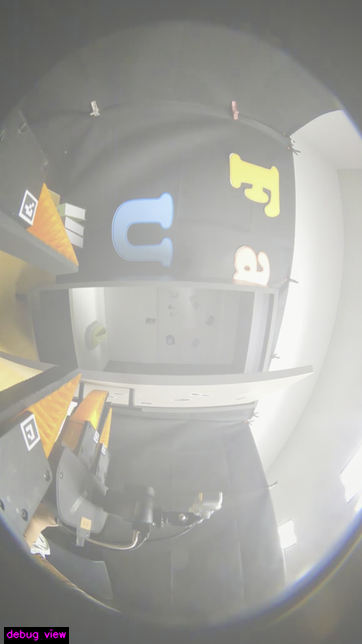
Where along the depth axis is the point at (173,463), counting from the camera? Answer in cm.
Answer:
104.1 cm.
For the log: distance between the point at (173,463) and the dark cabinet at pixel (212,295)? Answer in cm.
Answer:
104.1 cm.
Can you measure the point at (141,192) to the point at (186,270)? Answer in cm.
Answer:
41.8 cm.
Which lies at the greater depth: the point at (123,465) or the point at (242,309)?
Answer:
The point at (123,465).
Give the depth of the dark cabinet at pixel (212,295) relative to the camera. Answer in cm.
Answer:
79.5 cm.
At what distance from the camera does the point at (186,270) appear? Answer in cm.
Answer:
88.0 cm.
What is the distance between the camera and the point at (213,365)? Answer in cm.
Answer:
86.3 cm.
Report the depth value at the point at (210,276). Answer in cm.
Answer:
90.8 cm.
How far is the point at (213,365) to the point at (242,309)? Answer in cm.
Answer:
29.9 cm.
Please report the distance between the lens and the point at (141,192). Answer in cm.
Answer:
71.5 cm.
